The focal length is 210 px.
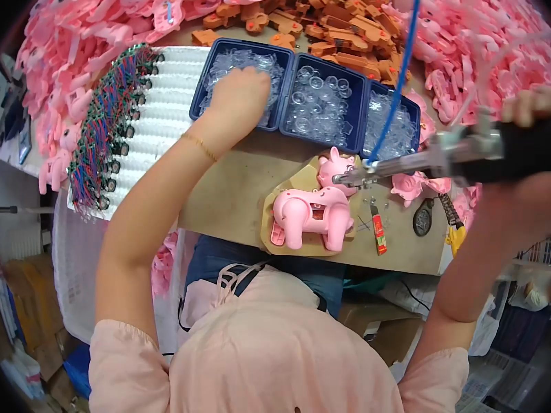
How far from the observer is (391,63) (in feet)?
1.146

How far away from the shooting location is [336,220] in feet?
0.961

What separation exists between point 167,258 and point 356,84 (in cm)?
96.6

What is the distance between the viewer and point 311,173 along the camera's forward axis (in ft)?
1.072

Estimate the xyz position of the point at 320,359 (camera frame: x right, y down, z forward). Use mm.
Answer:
(49, 176, 194)

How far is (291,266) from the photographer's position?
1.541 feet

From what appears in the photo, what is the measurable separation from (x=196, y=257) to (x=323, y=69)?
1.569 ft

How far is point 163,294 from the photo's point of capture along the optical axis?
84.3 centimetres

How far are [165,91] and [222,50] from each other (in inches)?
4.90

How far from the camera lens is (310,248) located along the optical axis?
13.40 inches

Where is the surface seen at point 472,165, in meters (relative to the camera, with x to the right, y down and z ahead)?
(0.120, -0.026, 0.086)

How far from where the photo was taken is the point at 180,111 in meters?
0.314

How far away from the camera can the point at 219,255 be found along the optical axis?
432mm

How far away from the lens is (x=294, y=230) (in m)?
0.279

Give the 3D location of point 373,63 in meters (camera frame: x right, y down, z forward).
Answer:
(0.204, -0.307, 0.339)
